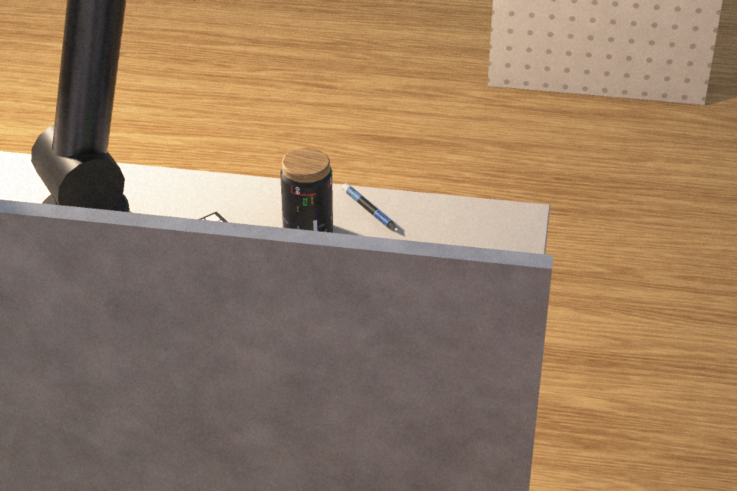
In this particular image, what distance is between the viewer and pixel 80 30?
1969 millimetres

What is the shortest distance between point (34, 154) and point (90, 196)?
0.11m

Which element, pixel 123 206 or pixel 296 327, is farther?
pixel 123 206

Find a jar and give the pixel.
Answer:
[307, 190]

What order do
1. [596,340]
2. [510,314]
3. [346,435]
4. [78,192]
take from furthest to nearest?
[596,340] > [78,192] > [346,435] > [510,314]

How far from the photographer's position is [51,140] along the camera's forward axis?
6.915 ft

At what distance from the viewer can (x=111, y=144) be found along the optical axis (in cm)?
352.7

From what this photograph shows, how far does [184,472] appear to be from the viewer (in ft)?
5.28

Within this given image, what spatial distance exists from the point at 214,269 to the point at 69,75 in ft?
2.29

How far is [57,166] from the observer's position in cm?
207.3

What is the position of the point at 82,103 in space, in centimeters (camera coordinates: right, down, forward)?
(-39.3, -19.5, 202.5)

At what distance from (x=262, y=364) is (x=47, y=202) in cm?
80.5

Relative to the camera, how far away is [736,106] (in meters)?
3.66

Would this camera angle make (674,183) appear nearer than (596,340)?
No

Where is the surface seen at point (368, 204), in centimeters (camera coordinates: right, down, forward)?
(-0.1, -6.2, 221.2)

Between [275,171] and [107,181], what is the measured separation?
4.465 ft

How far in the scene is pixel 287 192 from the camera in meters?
2.10

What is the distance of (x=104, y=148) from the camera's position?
2089 mm
